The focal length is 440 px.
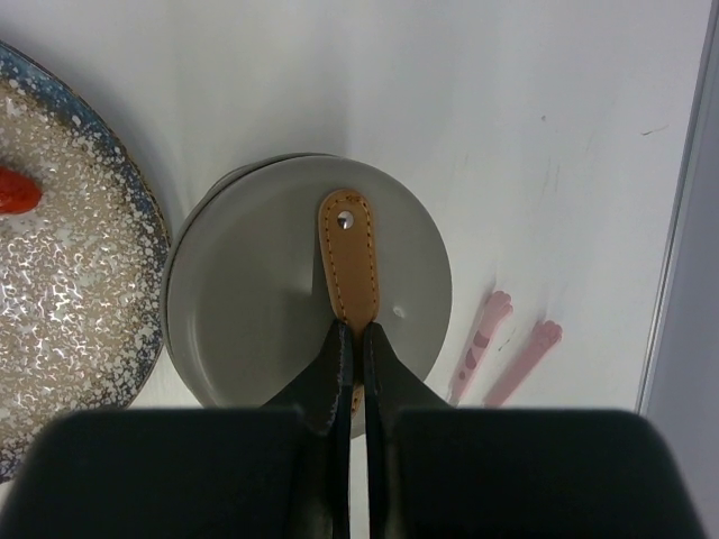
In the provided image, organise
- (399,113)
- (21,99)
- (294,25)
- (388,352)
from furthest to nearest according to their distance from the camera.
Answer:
(399,113)
(294,25)
(21,99)
(388,352)

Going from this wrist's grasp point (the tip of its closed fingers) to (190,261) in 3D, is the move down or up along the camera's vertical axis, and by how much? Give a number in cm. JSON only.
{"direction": "up", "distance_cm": 2.4}

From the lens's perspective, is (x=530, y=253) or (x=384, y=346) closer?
(x=384, y=346)

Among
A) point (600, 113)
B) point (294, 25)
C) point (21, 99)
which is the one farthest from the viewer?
point (600, 113)

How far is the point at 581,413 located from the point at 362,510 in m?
0.091

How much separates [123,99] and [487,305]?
300 mm

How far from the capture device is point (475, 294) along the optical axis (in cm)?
36.8

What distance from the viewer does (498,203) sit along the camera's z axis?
0.355m

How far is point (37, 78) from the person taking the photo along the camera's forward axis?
23.4cm

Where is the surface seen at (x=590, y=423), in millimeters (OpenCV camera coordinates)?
(18, 12, 34)

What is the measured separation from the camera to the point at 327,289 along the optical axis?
0.502ft

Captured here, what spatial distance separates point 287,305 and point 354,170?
5.1cm

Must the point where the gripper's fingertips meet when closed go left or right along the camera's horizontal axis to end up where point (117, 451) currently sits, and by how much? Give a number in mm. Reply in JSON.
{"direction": "left", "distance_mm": 17}

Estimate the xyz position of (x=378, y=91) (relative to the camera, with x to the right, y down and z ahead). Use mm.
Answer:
(10, -127, 305)

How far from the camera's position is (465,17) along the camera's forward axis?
31.2cm

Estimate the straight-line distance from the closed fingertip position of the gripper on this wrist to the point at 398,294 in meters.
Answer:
0.021

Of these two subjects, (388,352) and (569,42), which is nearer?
(388,352)

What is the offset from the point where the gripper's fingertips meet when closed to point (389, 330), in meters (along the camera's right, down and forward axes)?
(0.011, 0.001, 0.010)

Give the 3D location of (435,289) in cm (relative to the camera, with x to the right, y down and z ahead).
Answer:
(2.7, 0.6, 16.7)

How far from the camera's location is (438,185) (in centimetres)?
33.5

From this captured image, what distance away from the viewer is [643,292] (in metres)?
0.428

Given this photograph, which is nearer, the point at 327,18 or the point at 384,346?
the point at 384,346

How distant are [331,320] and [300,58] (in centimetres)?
20.5

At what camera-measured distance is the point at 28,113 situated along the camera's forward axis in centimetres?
24.2

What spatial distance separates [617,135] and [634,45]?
0.072 meters

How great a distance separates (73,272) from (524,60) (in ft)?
1.142

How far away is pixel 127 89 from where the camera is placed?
260 mm
